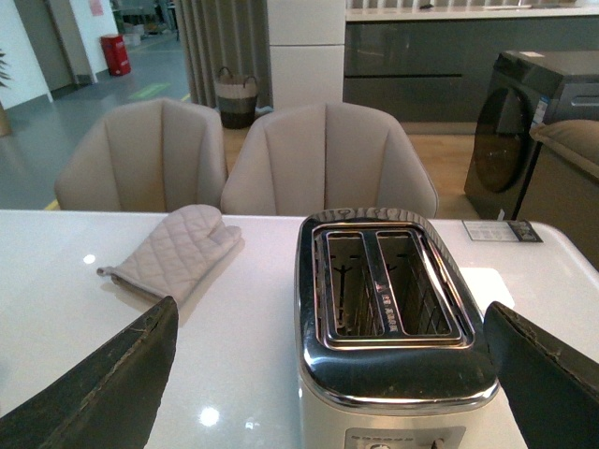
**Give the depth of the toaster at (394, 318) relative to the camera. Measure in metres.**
0.302 m

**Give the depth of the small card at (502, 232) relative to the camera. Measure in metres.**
0.737 m

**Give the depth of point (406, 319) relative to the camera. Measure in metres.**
0.417 m

